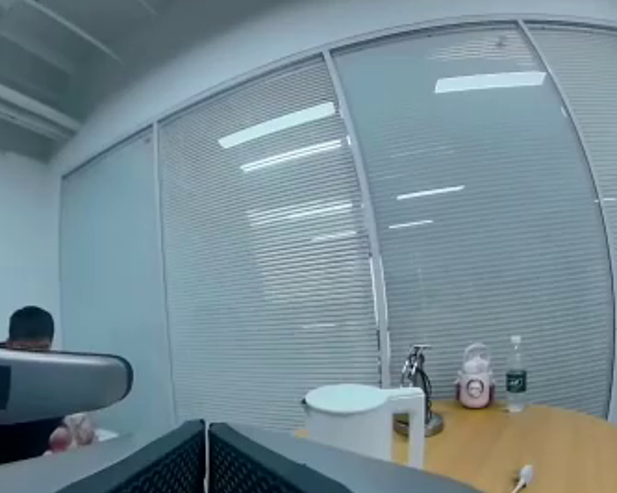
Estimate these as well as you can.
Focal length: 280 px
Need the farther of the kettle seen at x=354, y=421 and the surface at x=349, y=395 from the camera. the surface at x=349, y=395
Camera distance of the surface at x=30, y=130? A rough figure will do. 1.5 metres
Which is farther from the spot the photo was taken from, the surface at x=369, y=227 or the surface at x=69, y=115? the surface at x=69, y=115
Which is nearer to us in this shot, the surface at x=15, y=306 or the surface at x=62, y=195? the surface at x=15, y=306
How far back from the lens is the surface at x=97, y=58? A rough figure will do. 1.8 metres
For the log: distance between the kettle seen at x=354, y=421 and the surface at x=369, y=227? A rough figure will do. 0.9 metres
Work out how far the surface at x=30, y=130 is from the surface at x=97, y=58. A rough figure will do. 0.9 metres
